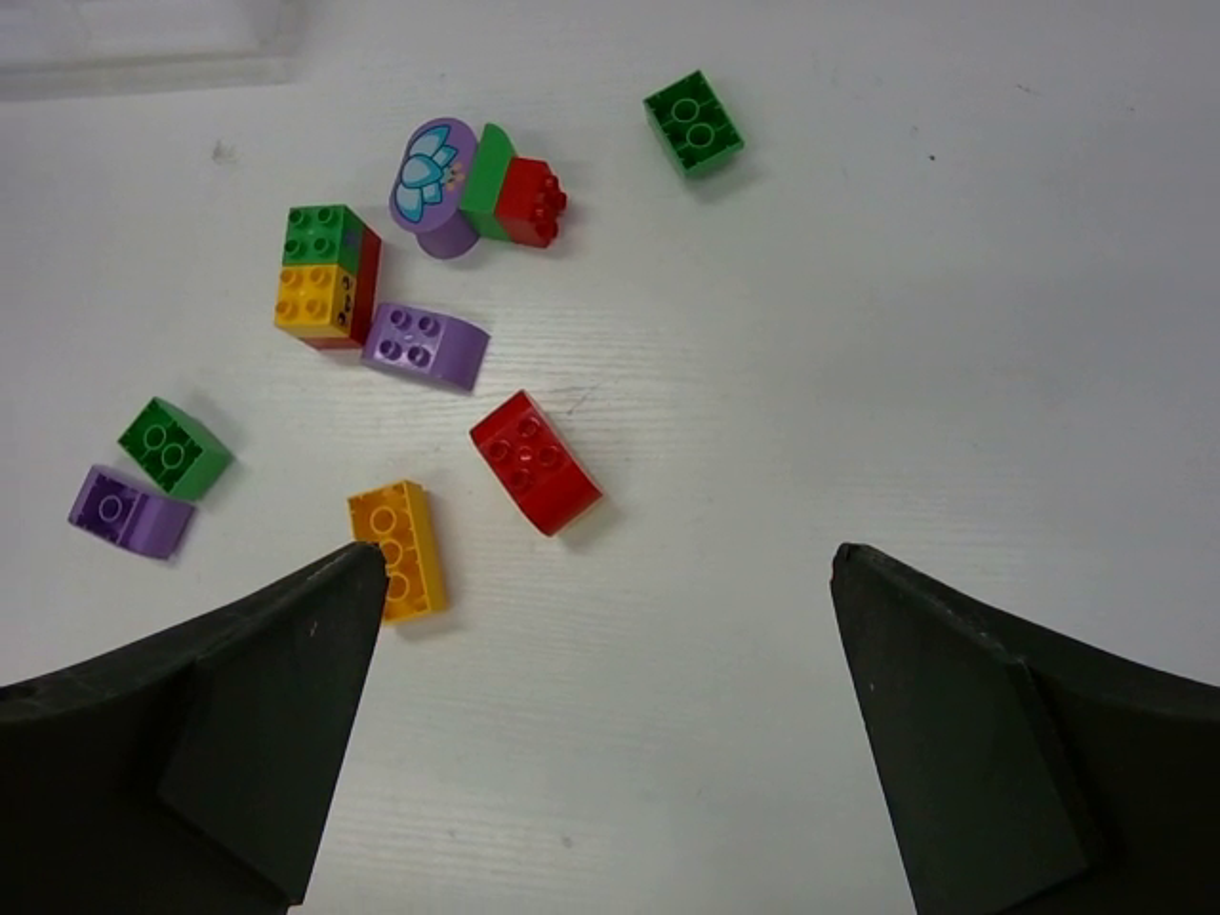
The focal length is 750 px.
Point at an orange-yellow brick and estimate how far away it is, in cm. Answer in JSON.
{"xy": [391, 519], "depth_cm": 35.8}
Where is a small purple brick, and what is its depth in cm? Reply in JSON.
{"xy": [412, 342], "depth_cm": 36.9}
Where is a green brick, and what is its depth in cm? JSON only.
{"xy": [692, 124], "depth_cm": 36.5}
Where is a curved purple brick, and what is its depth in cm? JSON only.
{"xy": [429, 185], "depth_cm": 36.9}
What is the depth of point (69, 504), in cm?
41.4
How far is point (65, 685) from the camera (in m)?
0.080
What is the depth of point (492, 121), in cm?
40.5
